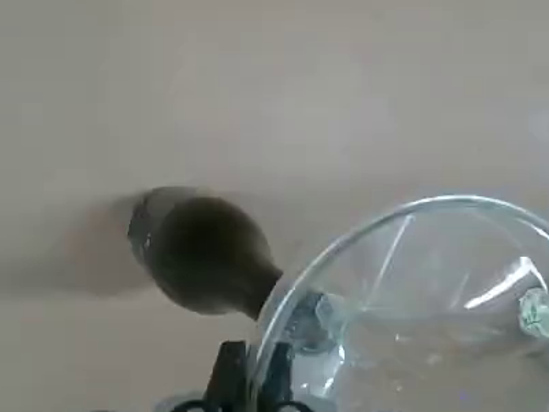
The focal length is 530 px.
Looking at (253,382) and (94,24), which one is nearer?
(253,382)

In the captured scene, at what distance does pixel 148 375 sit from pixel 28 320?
0.122m

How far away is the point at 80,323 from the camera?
1.590 ft

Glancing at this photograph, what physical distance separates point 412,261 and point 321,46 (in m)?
0.418

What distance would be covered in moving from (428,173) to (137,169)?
328 mm

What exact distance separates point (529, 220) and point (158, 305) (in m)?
0.400

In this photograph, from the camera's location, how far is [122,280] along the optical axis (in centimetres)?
49.5

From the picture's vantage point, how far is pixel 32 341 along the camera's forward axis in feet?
1.546

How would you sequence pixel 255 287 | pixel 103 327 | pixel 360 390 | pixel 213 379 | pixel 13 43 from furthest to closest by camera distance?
pixel 103 327 > pixel 13 43 > pixel 255 287 > pixel 360 390 > pixel 213 379

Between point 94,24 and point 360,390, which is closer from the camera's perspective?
point 360,390

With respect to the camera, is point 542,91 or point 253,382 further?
point 542,91

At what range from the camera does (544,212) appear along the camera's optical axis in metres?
0.690

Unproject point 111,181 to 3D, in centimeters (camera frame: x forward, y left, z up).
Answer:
(48.4, 14.7, 2.2)

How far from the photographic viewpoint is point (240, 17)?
515mm

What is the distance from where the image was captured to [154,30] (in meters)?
0.486

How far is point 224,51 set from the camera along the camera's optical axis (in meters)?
0.512

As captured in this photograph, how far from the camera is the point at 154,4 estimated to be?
1.586ft

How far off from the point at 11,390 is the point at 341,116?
1.333ft

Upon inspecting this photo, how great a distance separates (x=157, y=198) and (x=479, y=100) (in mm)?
407

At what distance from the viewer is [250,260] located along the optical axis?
312 millimetres

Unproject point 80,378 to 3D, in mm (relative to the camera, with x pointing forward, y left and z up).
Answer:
(489, 177, -157)

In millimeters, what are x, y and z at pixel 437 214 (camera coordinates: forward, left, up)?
(173, -53, -3)

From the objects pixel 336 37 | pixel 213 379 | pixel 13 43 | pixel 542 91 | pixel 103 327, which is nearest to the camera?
pixel 213 379
